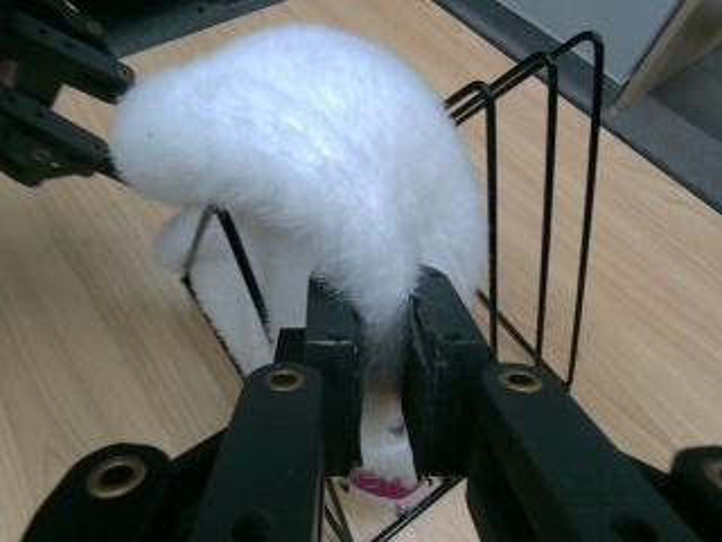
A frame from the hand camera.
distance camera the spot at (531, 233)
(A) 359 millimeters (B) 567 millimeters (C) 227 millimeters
A
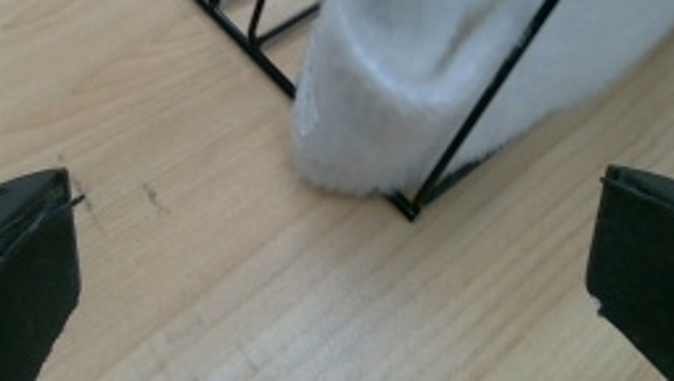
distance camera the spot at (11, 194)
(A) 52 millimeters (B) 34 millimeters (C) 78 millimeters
C
